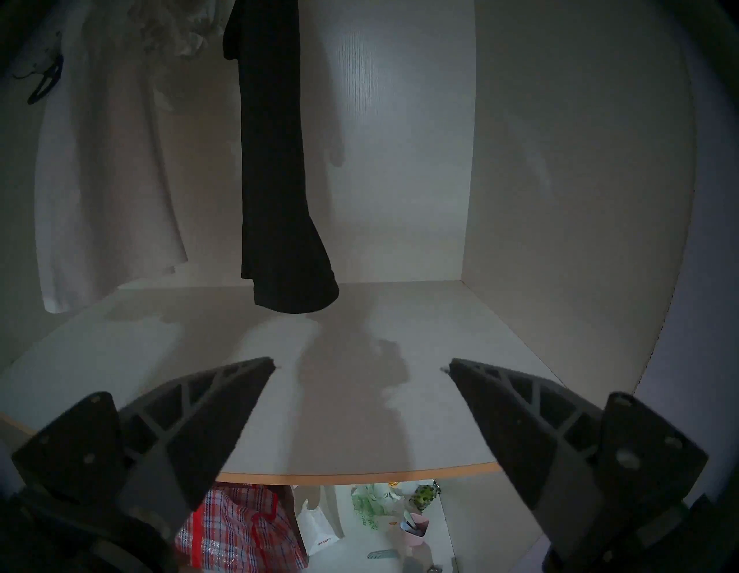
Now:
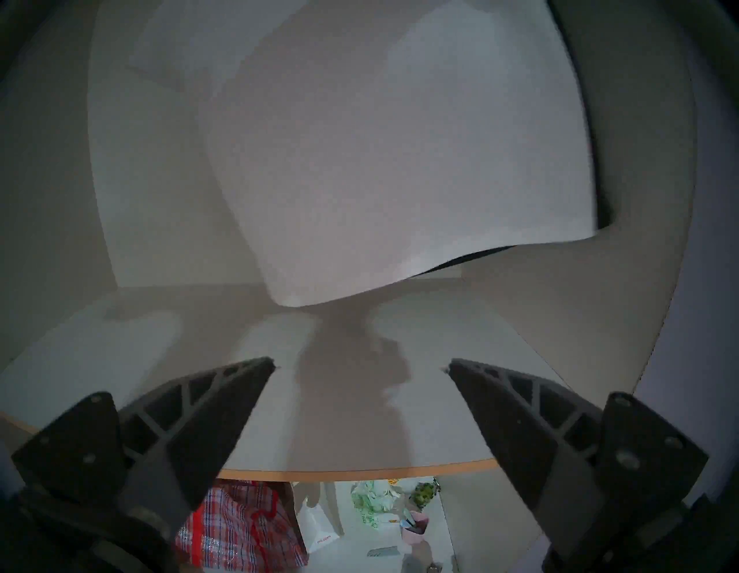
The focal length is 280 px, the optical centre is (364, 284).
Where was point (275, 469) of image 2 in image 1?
[275, 472]
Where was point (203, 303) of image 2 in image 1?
[203, 305]
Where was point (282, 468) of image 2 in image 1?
[282, 471]
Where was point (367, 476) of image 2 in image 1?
[367, 480]
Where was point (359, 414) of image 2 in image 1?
[359, 416]
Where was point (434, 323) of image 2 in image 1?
[433, 324]
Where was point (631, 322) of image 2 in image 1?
[630, 323]
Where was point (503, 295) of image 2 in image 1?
[502, 296]
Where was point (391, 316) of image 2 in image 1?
[390, 318]
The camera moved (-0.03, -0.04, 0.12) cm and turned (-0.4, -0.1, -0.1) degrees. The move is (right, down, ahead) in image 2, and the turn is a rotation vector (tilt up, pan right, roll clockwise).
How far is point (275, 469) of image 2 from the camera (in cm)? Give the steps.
Same point in image 1: (275, 472)
Lens distortion: too large to triangulate
Depth by eye: about 26.8 cm
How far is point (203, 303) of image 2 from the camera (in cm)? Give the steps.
Same point in image 1: (203, 305)
Lens distortion: small
With the camera's turn undone = (203, 305) rotated by (0.4, 0.1, 0.1) degrees = (204, 303)
Shift in x = 204 - 203 = 1 px, too small to triangulate
Depth by eye: about 63.5 cm
